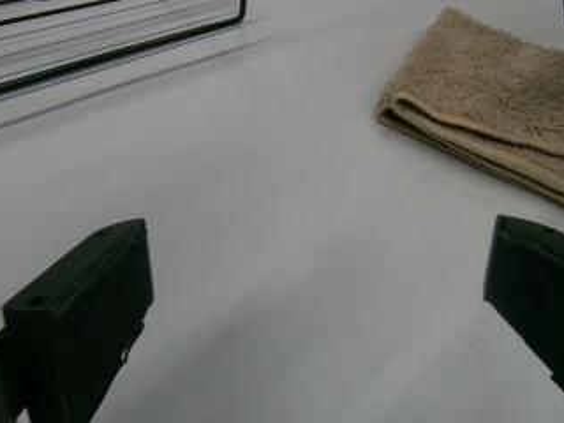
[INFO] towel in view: true
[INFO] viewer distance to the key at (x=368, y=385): not in the image
